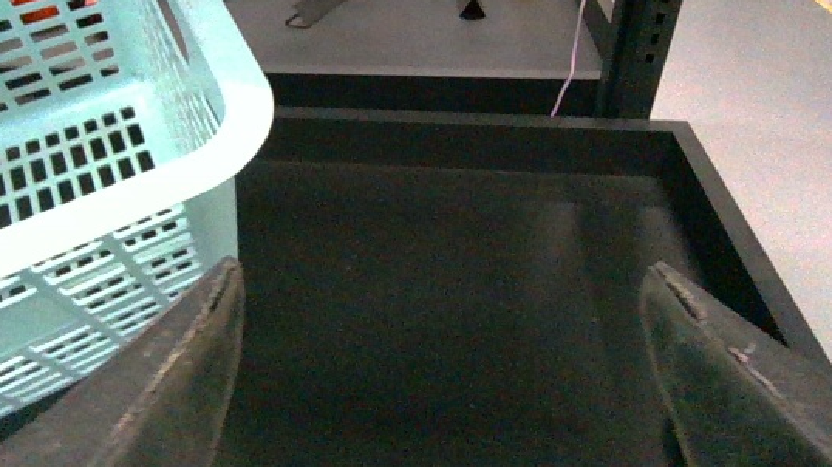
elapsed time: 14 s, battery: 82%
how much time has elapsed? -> 14 seconds have elapsed.
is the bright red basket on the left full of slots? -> it has slots, but it's pale mint, not red
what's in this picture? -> a pale mint plastic basket with slotted sides sits at the left of an empty-looking black tray or shelf, with two worn gripper fingers reaching in from the bottom corners.
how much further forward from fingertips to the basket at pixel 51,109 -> roughly 12.4in
